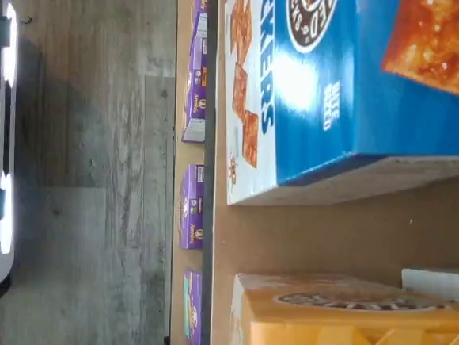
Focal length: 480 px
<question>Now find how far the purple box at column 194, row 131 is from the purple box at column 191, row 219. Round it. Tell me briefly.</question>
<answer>0.20 m</answer>
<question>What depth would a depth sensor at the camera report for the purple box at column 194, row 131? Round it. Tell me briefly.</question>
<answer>Its depth is about 0.88 m.</answer>
